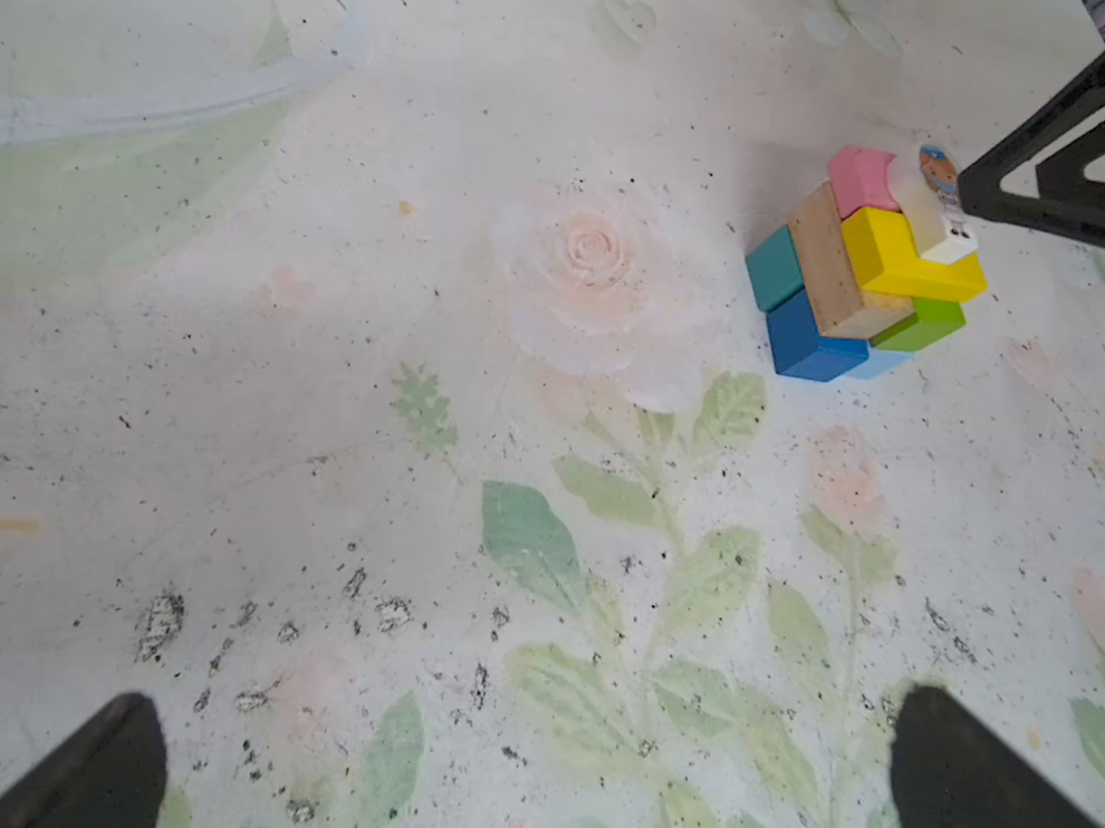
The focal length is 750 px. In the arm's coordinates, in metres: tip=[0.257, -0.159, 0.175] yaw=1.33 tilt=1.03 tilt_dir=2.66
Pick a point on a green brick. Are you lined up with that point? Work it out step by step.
Green brick: at (921, 327)
Going straight down, the gripper lands at: (322, 764)
Offset right in the picture ≈ 0.229 m
Offset up in the picture ≈ 0.156 m
Picture right, in the arm's axes = (cos(yaw), sin(yaw)) = (cos(1.33), sin(1.33)) = (0.238, 0.971)
Picture up, in the arm's axes = (-sin(yaw), cos(yaw)) = (-0.971, 0.238)
Move = offset right × picture right + offset up × picture up = 0.229 × (0.238, 0.971) + 0.156 × (-0.971, 0.238) = (-0.097, 0.259) m
New position = tip + move = (0.257, -0.159) + (-0.097, 0.259) = (0.160, 0.100) m
Distance to move = √((-0.097)² + 0.259²) = 0.277 m
Lined up (within 0.02 m)? 0.277 ≥ 0.02, so no
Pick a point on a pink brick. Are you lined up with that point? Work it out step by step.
Pink brick: at (857, 176)
Going straight down, the gripper lands at: (322, 764)
Offset right in the picture ≈ 0.187 m
Offset up in the picture ≈ 0.206 m
Picture right, in the arm's axes = (cos(yaw), sin(yaw)) = (cos(1.33), sin(1.33)) = (0.238, 0.971)
Picture up, in the arm's axes = (-sin(yaw), cos(yaw)) = (-0.971, 0.238)
Move = offset right × picture right + offset up × picture up = 0.187 × (0.238, 0.971) + 0.206 × (-0.971, 0.238) = (-0.156, 0.231) m
New position = tip + move = (0.257, -0.159) + (-0.156, 0.231) = (0.101, 0.072) m
Distance to move = √((-0.156)² + 0.231²) = 0.279 m
Lined up (within 0.02 m)? 0.279 ≥ 0.02, so no
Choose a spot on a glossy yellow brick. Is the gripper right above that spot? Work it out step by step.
Glossy yellow brick: at (899, 252)
Going straight down, the gripper lands at: (322, 764)
Offset right in the picture ≈ 0.199 m
Offset up in the picture ≈ 0.171 m
Picture right, in the arm's axes = (cos(yaw), sin(yaw)) = (cos(1.33), sin(1.33)) = (0.238, 0.971)
Picture up, in the arm's axes = (-sin(yaw), cos(yaw)) = (-0.971, 0.238)
Move = offset right × picture right + offset up × picture up = 0.199 × (0.238, 0.971) + 0.171 × (-0.971, 0.238) = (-0.119, 0.234) m
New position = tip + move = (0.257, -0.159) + (-0.119, 0.234) = (0.138, 0.075) m
Distance to move = √((-0.119)² + 0.234²) = 0.263 m
Lined up (within 0.02 m)? 0.263 ≥ 0.02, so no
